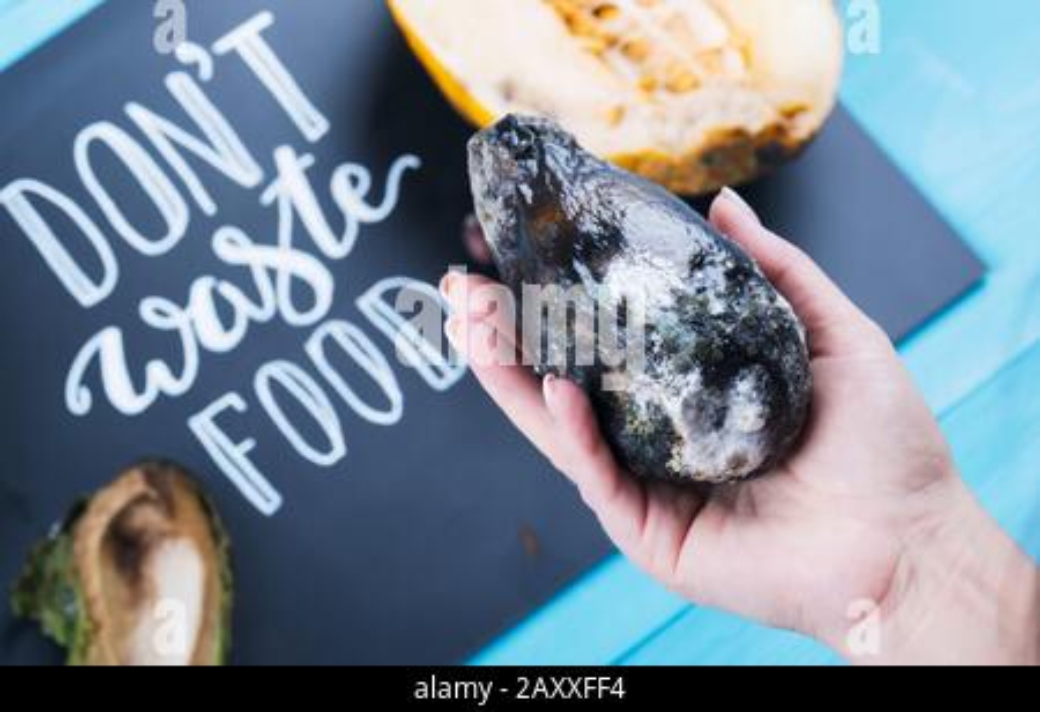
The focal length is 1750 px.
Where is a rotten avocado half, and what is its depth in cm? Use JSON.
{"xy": [135, 576], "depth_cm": 55.5}
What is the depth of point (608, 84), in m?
0.550
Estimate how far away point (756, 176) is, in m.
0.572
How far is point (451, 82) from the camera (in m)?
0.559
